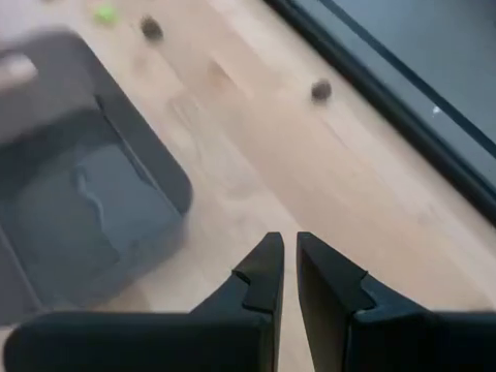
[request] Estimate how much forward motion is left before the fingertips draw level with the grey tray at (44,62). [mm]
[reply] Approximately 199 mm.
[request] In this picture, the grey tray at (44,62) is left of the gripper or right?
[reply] Left.
